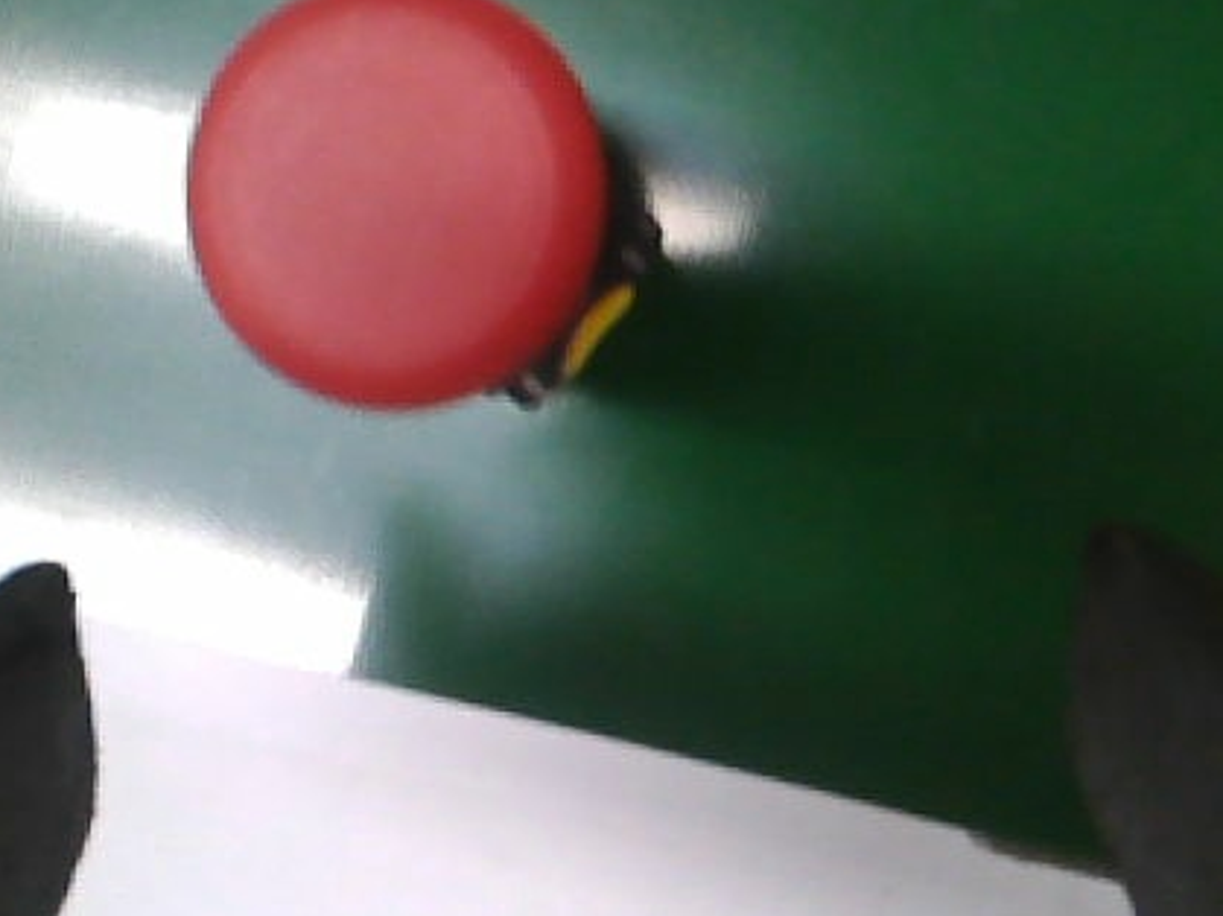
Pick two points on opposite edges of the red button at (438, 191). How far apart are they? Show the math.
Physical size ≈ 3.2 cm
Opposite edges: (191, 191), (605, 191)
Apparent size = 605 − 191 = 414 px
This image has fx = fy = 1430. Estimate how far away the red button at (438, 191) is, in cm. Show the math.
Distance = focal length × physical size / apparent size = 1430 × 3.2 / 414 = 11.1 cm
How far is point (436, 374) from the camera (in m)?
0.11
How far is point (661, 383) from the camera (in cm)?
19.8
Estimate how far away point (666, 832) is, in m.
0.26
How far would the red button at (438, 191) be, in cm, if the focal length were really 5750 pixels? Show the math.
Distance = focal length × physical size / apparent size = 5750 × 3.2 / 414 = 44.4 cm
